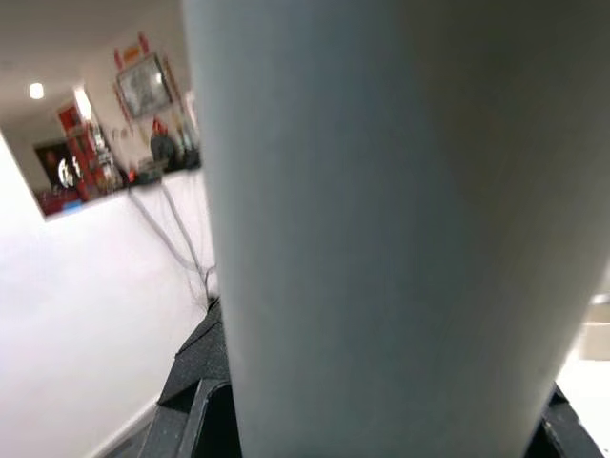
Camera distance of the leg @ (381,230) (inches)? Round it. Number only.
2
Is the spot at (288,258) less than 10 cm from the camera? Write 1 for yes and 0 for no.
1
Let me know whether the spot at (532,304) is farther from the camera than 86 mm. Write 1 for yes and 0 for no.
0
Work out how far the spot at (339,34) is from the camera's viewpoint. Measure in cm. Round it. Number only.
4
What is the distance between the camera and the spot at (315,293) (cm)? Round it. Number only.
5
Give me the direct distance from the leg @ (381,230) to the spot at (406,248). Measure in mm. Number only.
4
